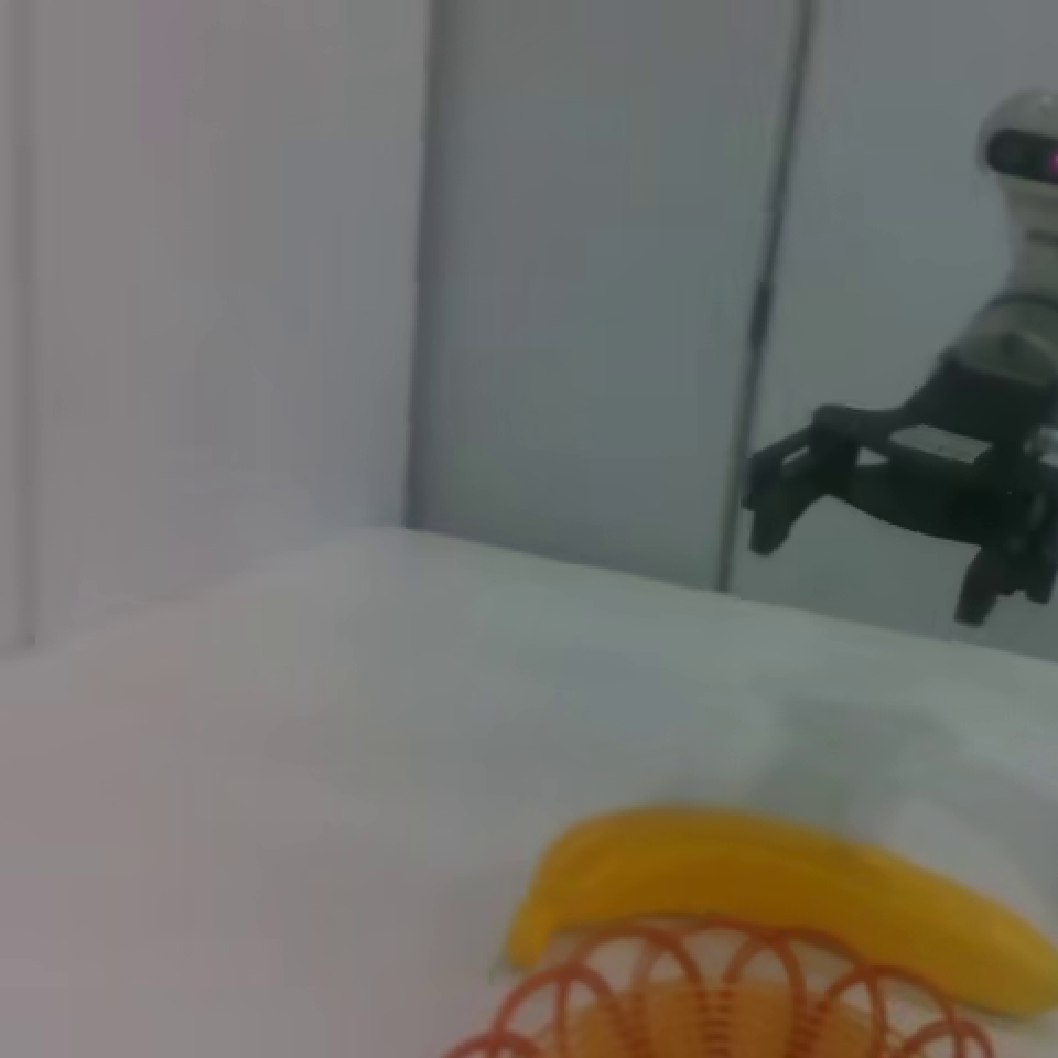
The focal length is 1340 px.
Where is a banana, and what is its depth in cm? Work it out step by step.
Position in the image: (794, 880)
Edges: (531, 880), (1035, 929)
Span in the image = sqrt((1035 - 531)**2 + (929 - 880)**2) = 506 px
Real span ~ 17.2 cm
Depth = focal length * real span / span in the image = 1340 * 17.2 / 506 = 45.5 cm
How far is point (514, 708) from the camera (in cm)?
64.7
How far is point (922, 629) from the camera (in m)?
0.88
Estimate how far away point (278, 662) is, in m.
0.67
